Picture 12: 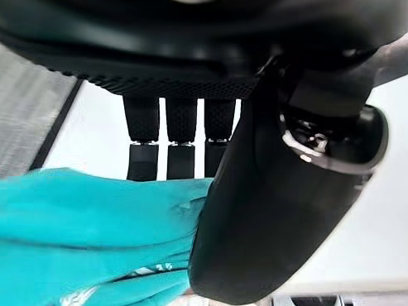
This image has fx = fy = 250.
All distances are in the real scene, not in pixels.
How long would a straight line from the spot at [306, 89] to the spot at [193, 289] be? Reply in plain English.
Somewhere around 9.1 cm.
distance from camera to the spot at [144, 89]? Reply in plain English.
It's 8.9 cm away.
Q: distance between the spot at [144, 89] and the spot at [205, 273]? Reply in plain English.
It's about 7.1 cm.
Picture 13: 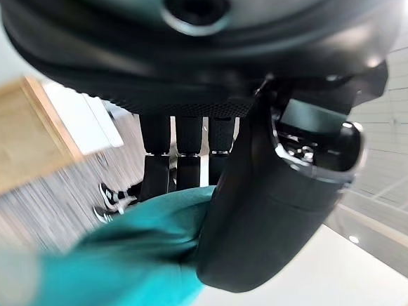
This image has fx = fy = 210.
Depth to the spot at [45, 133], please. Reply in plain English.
Its depth is about 90.8 cm.
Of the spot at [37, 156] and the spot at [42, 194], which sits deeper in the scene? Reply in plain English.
Farther: the spot at [42, 194]
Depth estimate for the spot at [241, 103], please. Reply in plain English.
8.1 cm.
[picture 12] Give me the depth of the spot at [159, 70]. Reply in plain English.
That's 6.9 cm.
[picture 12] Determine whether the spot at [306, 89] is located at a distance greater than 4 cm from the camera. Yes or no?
Yes.
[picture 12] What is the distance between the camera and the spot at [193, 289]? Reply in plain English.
It's roughly 10.6 cm from the lens.
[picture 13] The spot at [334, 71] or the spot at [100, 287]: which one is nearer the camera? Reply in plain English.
The spot at [334, 71], I think.
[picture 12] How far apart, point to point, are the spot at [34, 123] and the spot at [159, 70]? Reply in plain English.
They're about 78.4 cm apart.
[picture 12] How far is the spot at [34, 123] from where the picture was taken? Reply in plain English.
About 70.1 cm from the camera.
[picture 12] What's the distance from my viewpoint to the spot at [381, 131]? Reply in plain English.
Depth: 5.6 cm.
